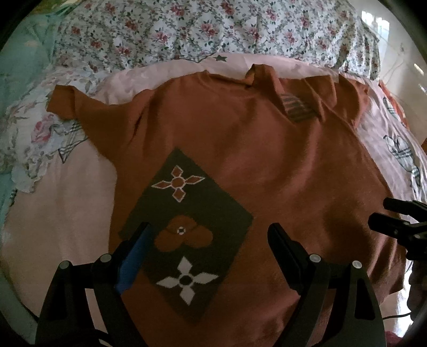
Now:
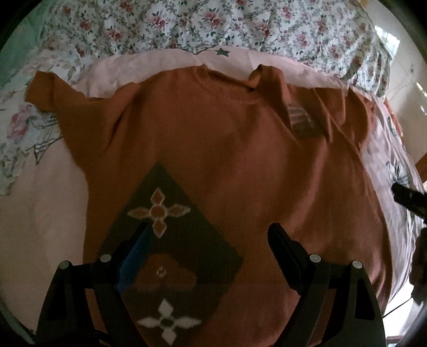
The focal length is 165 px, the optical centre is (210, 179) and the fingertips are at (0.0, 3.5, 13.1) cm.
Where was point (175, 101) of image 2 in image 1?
[185, 102]
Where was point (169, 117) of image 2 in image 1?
[181, 114]
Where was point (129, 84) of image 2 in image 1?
[144, 91]
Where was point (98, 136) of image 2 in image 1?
[122, 133]
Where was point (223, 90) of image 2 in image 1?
[225, 89]
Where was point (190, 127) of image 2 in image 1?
[200, 120]
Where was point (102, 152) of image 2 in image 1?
[126, 146]
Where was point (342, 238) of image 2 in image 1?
[344, 198]
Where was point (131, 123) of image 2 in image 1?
[149, 122]
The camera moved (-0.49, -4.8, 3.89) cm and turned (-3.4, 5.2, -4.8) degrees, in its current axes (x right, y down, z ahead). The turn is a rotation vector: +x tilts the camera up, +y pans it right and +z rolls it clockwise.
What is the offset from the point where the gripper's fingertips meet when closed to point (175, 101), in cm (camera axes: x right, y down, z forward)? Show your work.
In image 1: (185, 102)
Lens distortion: too large to triangulate
Depth by eye ≈ 25.0 cm
Right of the camera ≈ -5.8 cm
Down from the camera ≈ -13.0 cm
From the fingertips = (right, down, depth) - fingertips = (-5.8, -13.0, 25.0) - (0.0, 3.5, 13.1) = (-5.8, -16.5, 11.9) cm
Between the fingers? no
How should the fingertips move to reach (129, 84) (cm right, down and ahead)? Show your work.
In image 1: (144, 91)
Lens distortion: significant, but it mostly cancels in the depth
Corrected for the turn = (144, 91) rotated by (3.4, -5.2, 4.8) degrees = (132, 68)
Parallax in y = 68 - 84 = -16 px
Pixels from centre = 68 - 179 = -111 px
Depth = (focal length * move down - pixels from centre * move ahead) / parallax = (165 * (-4.8) - (-111) * 3.89) / (-16) = (-792 - (-431.79)) / (-16) = -360.21 / (-16) = 22.5 cm
Right of the camera ≈ -13.9 cm
Down from the camera ≈ -16.3 cm
From the fingertips = (right, down, depth) - fingertips = (-13.9, -16.3, 22.5) - (0.0, 3.5, 13.1) = (-13.9, -19.8, 9.4) cm
Between the fingers? no
